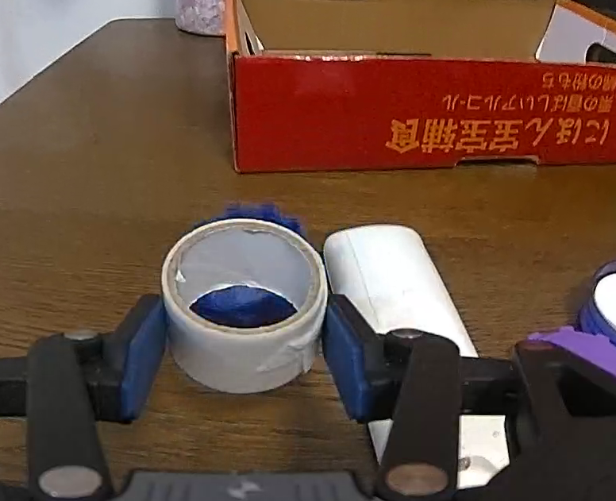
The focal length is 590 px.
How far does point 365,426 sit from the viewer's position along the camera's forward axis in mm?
194

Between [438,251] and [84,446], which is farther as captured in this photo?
[438,251]

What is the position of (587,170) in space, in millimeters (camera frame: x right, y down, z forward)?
(185, -47, 358)

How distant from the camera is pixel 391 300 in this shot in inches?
8.71

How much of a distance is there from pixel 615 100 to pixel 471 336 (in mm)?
209

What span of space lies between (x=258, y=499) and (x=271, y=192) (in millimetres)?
267

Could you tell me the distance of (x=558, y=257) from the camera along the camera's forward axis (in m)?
0.28

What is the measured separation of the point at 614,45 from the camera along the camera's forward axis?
1.422ft

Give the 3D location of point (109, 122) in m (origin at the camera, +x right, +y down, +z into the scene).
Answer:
(-0.139, -0.088, 0.392)

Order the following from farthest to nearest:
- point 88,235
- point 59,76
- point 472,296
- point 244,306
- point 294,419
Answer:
point 59,76
point 88,235
point 472,296
point 294,419
point 244,306

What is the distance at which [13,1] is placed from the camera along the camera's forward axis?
67.1 centimetres

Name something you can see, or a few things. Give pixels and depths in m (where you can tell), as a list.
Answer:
- white tube (397, 293): 0.224 m
- purple lid (579, 348)
- blue ridged lid (259, 213)
- white tape roll (244, 317)
- red cardboard box (456, 110): 0.325 m

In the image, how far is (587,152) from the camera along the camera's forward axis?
357mm

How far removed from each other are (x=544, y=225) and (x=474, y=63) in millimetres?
97

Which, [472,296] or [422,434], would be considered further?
[472,296]

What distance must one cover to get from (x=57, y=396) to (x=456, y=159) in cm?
30.4

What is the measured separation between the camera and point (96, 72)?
47.9 centimetres

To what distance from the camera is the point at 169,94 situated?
439 millimetres
